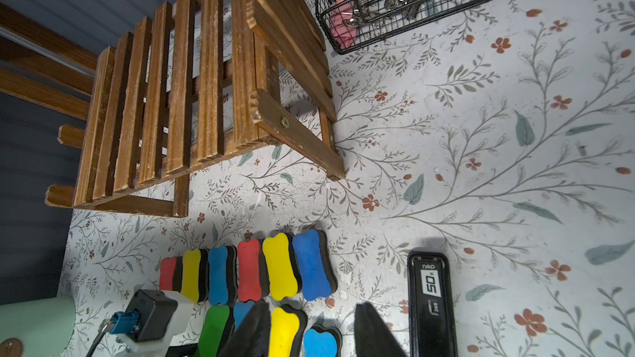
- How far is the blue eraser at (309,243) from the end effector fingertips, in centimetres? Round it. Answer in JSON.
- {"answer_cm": 19}
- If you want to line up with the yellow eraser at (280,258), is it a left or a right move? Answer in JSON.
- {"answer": "left"}
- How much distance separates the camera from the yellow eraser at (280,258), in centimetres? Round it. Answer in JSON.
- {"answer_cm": 30}
